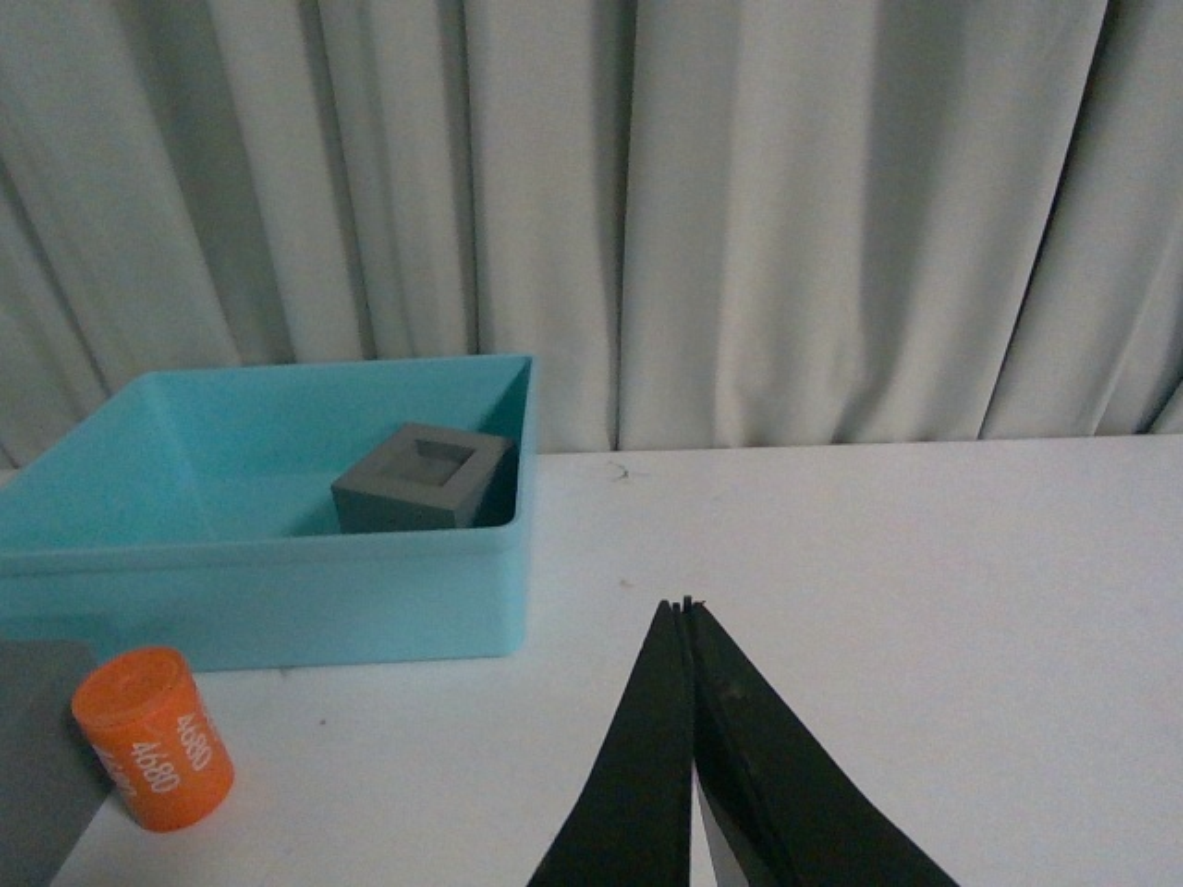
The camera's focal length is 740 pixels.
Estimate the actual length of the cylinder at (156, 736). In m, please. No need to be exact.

It comes to about 0.09 m.

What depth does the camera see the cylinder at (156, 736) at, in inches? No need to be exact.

About 13 in.

